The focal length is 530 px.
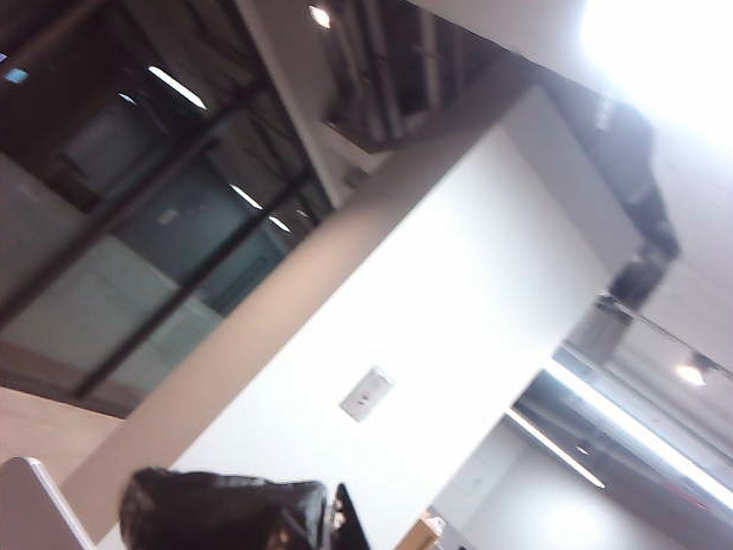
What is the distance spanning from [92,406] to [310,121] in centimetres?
270.7

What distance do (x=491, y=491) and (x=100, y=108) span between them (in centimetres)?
507.6

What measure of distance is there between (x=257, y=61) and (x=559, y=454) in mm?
4811

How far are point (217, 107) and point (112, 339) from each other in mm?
1860

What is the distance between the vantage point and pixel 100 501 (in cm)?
205.6

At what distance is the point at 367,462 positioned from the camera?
218.2cm

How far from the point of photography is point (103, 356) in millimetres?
3993

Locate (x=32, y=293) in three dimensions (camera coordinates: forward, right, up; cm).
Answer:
(331.1, -203.9, -11.1)

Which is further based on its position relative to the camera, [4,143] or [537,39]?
[4,143]

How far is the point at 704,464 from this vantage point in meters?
3.602

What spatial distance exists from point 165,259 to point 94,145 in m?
0.933

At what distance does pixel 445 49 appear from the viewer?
131.70 inches

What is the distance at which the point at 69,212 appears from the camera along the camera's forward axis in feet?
10.652

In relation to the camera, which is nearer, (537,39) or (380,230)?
(537,39)

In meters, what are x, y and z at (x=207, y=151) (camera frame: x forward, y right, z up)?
(3.907, -1.154, 0.899)

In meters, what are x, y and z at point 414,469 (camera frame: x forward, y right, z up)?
(2.265, 0.202, -0.824)

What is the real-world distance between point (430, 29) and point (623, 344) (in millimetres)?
2337

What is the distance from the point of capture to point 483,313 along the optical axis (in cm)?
232.7

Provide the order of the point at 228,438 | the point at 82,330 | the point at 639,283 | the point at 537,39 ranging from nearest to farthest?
the point at 537,39, the point at 228,438, the point at 639,283, the point at 82,330

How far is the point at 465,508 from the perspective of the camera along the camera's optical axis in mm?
5669

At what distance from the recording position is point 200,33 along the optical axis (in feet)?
12.040

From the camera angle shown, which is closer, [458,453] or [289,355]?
[289,355]

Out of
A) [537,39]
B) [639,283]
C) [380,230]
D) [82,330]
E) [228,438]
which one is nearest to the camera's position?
[537,39]
